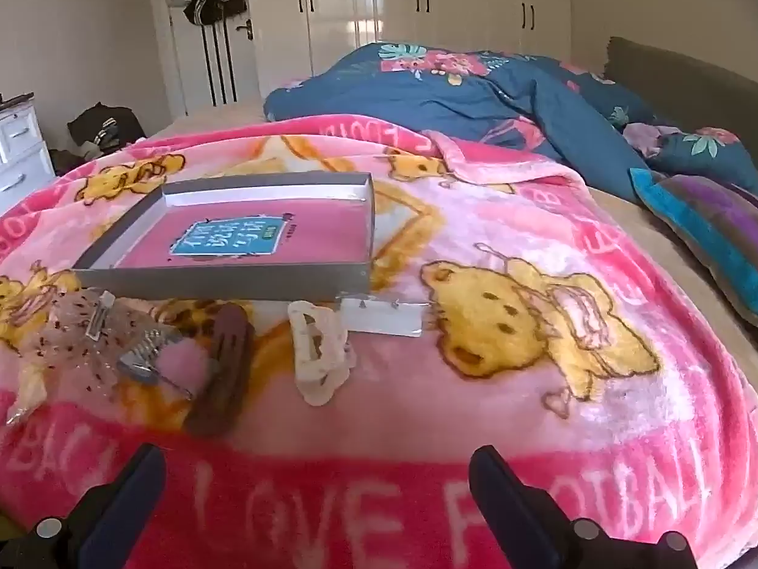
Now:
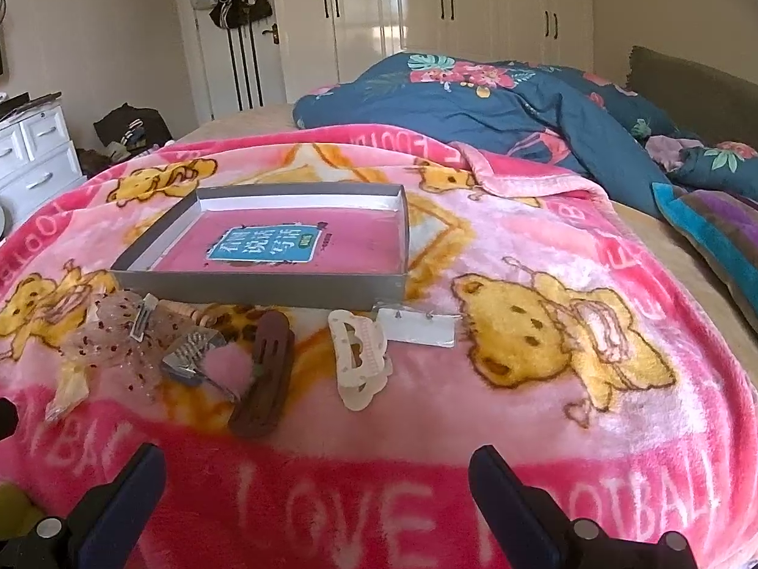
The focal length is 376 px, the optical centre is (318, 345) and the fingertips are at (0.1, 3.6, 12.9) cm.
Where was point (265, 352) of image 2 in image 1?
[223, 348]
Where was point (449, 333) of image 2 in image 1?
[416, 322]
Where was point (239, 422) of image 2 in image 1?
[195, 420]
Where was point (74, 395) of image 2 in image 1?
[33, 398]
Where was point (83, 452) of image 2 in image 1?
[43, 456]
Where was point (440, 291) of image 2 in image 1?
[408, 279]
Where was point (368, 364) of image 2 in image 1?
[328, 357]
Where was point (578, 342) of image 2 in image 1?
[555, 328]
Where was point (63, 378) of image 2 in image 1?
[24, 380]
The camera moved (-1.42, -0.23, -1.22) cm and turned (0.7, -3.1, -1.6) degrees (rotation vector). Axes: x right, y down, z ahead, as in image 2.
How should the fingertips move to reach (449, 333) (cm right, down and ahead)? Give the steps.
Same point in image 1: (416, 322)
Lens distortion: too large to triangulate
Depth ≈ 28.5 cm
Right of the camera ≈ 10.4 cm
Down from the camera ≈ -1.0 cm
Offset = (right, down, depth) - fingertips = (10.4, -1.0, 28.5) - (0.1, 3.6, 12.9) = (10.3, -4.6, 15.6) cm
Between the fingers? no
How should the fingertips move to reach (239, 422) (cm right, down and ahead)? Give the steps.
Same point in image 1: (195, 420)
Lens distortion: too large to triangulate
Depth ≈ 24.1 cm
Right of the camera ≈ -5.2 cm
Down from the camera ≈ 5.1 cm
Offset = (right, down, depth) - fingertips = (-5.2, 5.1, 24.1) - (0.1, 3.6, 12.9) = (-5.3, 1.5, 11.2) cm
Between the fingers? no
